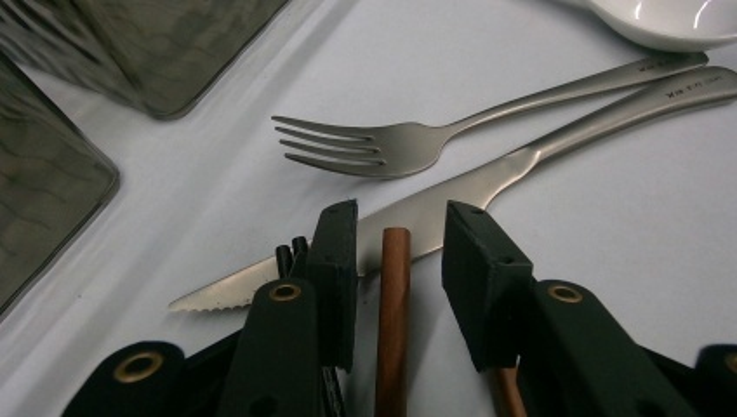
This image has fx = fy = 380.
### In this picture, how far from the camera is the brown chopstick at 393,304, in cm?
about 8.4 cm

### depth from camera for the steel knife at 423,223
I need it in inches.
about 5.0 in

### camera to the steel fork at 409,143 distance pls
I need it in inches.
about 5.7 in

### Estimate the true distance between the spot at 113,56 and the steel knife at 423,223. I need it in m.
about 0.116 m

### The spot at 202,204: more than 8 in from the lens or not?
no

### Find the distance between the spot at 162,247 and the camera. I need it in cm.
about 12.6 cm

